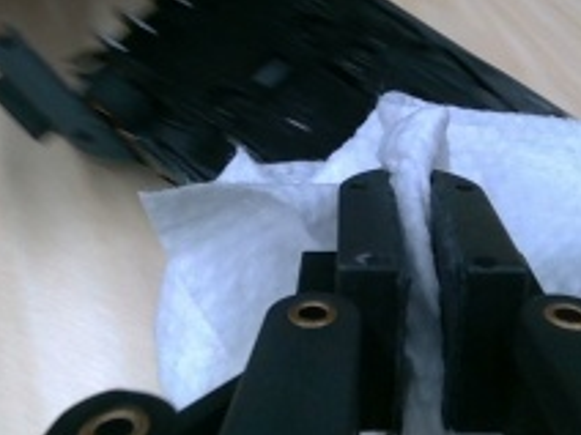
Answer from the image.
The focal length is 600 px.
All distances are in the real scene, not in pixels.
Can you measure the spot at (215, 83) to the spot at (168, 411)? Tell me briefly.
Answer: Somewhere around 4.0 in.
Estimate the camera's range to the spot at (168, 411). Answer in a sentence.
Answer: It's about 2.3 in away.
Can you estimate how far the spot at (456, 203) is from the spot at (184, 357)? Answer in a sentence.
Answer: I get 2.0 in.
Along the viewing direction, how far away is the spot at (324, 160)? Tell me briefly.
Answer: About 4.7 in from the camera.
The spot at (223, 233) is how far from the spot at (135, 212)? Tell me briefly.
Answer: Just about 2.7 in.
What's the camera depth reading for the spot at (135, 212)? Tell me briefly.
Answer: Depth: 6.4 in.
